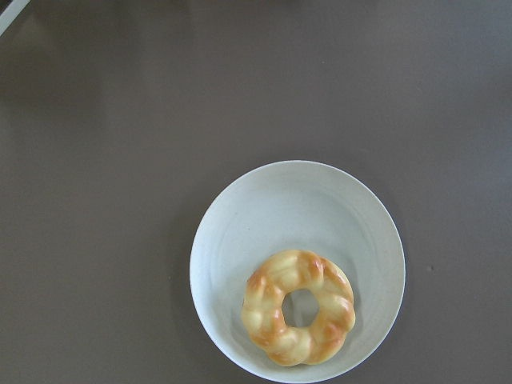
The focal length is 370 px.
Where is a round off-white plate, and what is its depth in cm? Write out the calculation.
Position in the image: (280, 207)
Edge pixels: (190, 272), (405, 272)
Size in pixels = 405 − 190 = 215 px
Actual size ≈ 20.2 cm
Depth = focal length × actual size ÷ size in pixels = 370 × 20.2 ÷ 215 = 34.8 cm
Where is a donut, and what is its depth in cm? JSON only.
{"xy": [298, 309], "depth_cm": 35.7}
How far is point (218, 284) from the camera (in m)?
0.356
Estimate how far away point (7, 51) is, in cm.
36.9
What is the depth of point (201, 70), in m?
0.383
